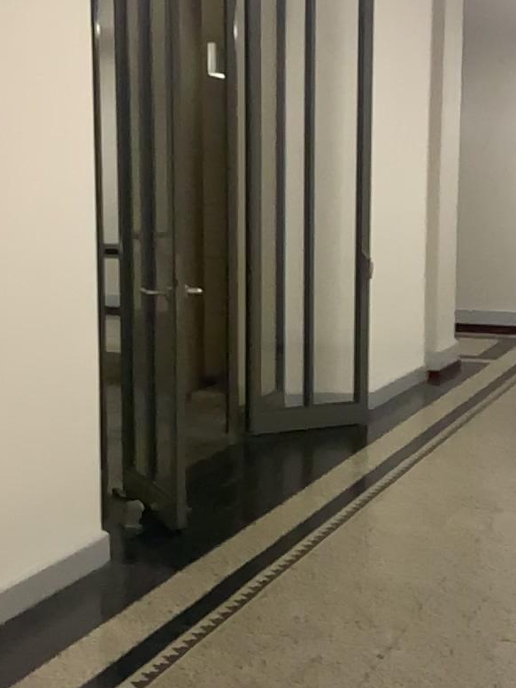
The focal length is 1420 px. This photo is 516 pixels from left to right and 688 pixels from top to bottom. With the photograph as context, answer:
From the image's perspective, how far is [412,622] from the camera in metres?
4.84

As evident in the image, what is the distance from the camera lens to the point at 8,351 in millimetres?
4867

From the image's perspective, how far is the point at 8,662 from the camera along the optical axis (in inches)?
176

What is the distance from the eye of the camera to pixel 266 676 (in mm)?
4380
